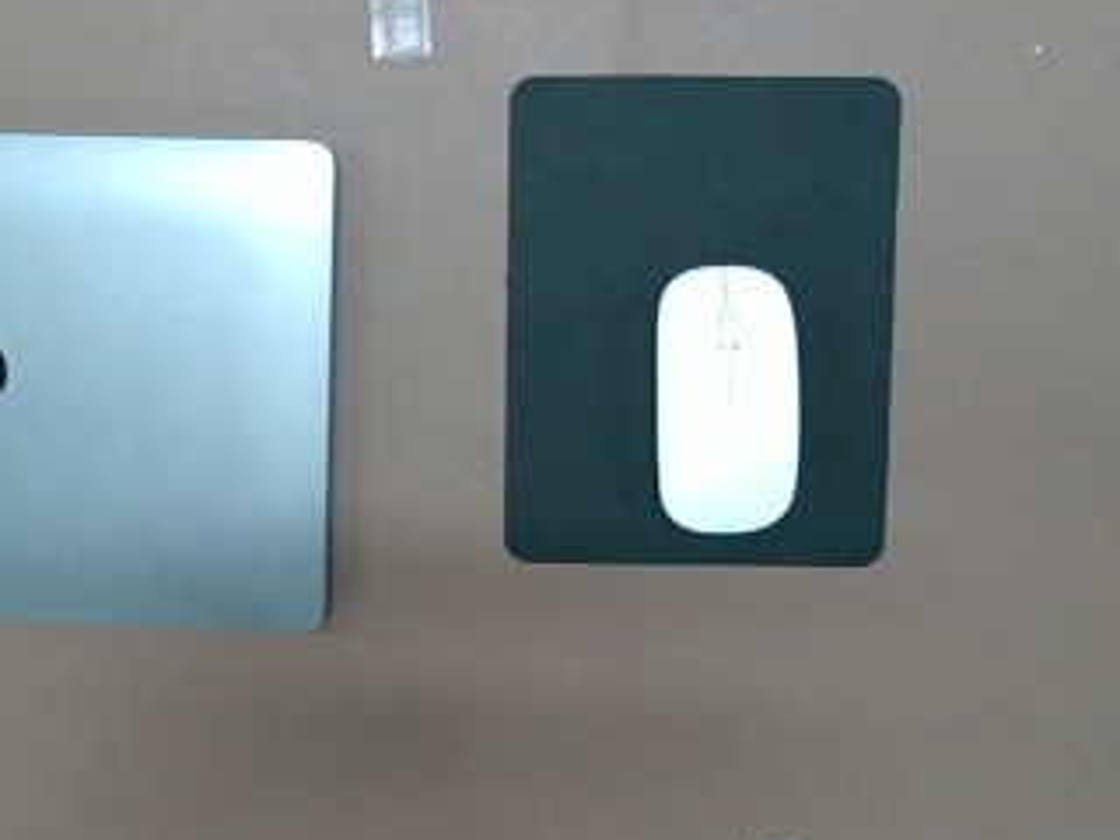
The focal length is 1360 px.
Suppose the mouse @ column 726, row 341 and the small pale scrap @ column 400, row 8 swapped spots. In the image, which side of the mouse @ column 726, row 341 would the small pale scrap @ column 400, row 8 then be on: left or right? right
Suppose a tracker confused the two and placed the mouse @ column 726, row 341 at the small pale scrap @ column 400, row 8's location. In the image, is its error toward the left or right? left
